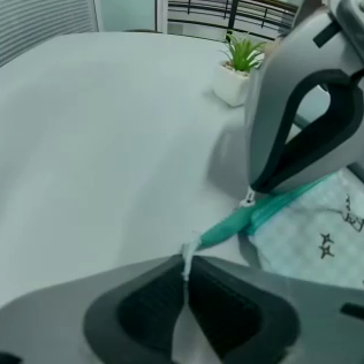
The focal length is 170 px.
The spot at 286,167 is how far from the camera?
The distance from the camera to the spot at 286,167 is 0.106 metres.
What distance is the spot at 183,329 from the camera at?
Looking through the camera, the spot at 183,329 is about 0.089 metres away.
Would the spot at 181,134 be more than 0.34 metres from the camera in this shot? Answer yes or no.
no
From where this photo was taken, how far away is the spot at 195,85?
From the lens, the spot at 195,85 is about 0.232 metres away.
